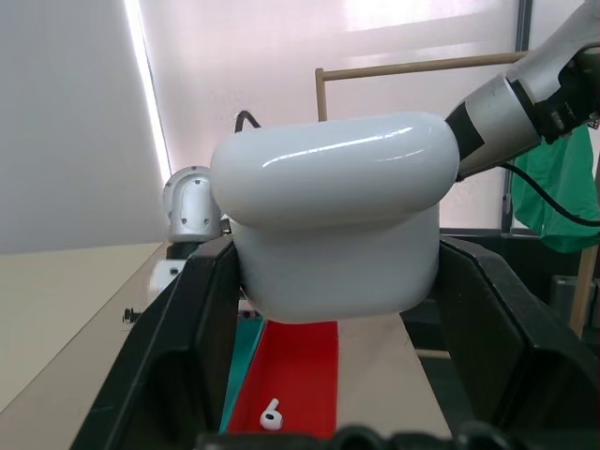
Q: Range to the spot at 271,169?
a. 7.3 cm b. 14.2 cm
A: a. 7.3 cm
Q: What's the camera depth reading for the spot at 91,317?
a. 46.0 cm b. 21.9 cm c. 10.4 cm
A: a. 46.0 cm
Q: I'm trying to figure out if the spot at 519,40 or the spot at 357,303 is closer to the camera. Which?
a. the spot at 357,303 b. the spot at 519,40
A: a. the spot at 357,303
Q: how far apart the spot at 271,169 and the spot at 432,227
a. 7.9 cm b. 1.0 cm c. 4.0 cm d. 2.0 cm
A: c. 4.0 cm
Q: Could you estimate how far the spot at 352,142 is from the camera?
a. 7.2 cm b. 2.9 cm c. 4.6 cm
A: a. 7.2 cm
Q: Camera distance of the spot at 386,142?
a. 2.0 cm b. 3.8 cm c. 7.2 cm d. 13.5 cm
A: c. 7.2 cm
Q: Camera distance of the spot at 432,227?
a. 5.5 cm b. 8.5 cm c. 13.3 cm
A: b. 8.5 cm
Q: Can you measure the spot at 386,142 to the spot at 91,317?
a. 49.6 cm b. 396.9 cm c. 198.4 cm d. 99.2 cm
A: a. 49.6 cm
